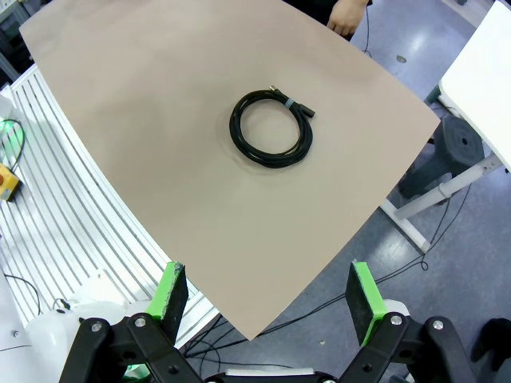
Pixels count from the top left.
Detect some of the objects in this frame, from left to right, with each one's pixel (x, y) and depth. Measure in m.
white table: [66, 224], 0.591 m
coiled black cable: [295, 155], 0.479 m
dark grey plastic stool: [457, 147], 1.058 m

